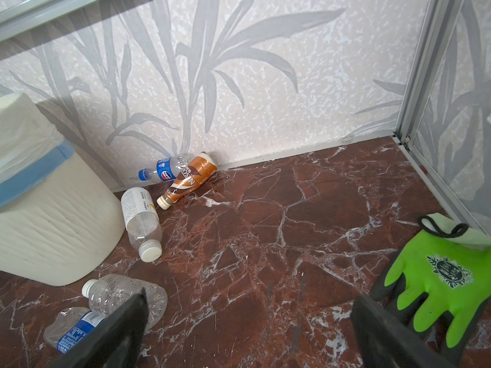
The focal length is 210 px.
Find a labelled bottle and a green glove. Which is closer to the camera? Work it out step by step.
Labelled bottle: at (141, 217), depth ≈ 43.5 cm
Green glove: at (460, 274), depth ≈ 27.3 cm
Comparison: 27.3 < 43.5
Answer: green glove
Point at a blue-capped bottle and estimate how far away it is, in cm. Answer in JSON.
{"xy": [169, 166], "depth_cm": 55.1}
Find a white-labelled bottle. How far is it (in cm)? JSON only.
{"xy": [75, 322], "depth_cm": 34.7}
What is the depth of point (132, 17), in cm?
37.6
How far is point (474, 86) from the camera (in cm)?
33.1
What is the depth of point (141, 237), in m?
0.419
